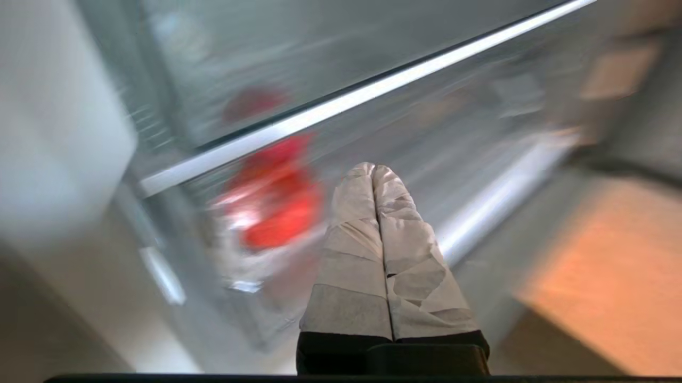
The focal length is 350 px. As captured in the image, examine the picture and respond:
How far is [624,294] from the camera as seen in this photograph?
1.189 metres

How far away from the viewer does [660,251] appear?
131.4cm

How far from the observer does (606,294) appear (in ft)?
3.902

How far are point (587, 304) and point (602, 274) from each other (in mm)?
162

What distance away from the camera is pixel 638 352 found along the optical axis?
1043mm

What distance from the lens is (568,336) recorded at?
3.572 ft

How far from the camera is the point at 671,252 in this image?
1307mm

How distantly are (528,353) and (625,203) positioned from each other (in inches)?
36.27

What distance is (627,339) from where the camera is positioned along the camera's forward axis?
107.3cm

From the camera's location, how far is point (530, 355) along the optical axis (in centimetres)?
105.3

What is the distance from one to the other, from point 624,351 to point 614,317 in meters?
0.118

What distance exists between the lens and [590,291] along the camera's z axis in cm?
120.3

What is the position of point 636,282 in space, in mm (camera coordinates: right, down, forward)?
(1058, 312, 1218)

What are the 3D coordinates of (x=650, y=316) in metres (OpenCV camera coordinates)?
(1.019, 0.399, 1.124)

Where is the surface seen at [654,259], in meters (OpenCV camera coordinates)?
(1.184, 0.242, 1.291)
